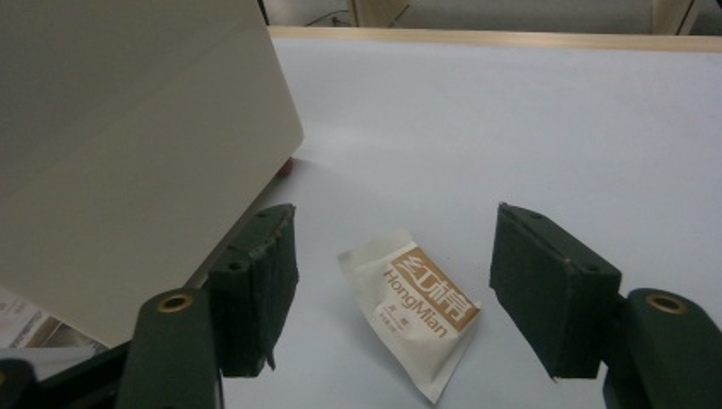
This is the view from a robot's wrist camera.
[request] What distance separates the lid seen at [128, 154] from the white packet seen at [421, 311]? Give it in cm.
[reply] 13.4 cm
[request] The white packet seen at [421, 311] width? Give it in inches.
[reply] 1.6 in
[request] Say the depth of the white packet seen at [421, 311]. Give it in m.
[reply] 0.159 m
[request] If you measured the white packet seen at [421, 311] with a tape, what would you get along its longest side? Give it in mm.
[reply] 64 mm
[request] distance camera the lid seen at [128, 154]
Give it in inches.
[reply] 5.6 in
